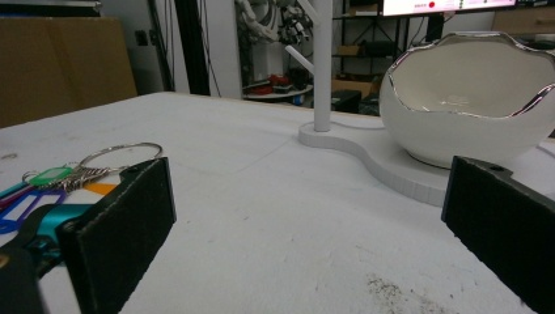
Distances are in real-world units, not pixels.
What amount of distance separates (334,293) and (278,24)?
10.134ft

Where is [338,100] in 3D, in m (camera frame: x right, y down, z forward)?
(0.366, -0.339, 1.707)

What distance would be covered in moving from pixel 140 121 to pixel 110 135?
0.222 ft

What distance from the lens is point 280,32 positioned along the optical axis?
292.2cm

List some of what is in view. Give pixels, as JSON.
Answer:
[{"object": "ring", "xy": [121, 155]}, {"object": "bowl", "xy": [471, 111]}]

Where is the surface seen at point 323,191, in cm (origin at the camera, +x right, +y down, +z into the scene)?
(4.0, 3.0, 24.7)

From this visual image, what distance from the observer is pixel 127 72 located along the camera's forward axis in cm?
192.6

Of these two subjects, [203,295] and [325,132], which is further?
[325,132]

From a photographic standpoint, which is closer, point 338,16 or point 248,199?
point 248,199

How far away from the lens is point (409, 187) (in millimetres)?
232

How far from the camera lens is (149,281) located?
0.550 feet

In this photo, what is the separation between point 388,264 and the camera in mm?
169

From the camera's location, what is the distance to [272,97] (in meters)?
3.006

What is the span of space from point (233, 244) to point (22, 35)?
197.9 centimetres

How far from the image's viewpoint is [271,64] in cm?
329.6

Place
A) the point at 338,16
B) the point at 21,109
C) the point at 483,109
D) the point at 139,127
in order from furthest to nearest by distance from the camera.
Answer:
the point at 338,16 > the point at 21,109 > the point at 139,127 > the point at 483,109

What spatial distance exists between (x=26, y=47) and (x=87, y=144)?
5.447 ft

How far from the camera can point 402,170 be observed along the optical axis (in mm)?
245
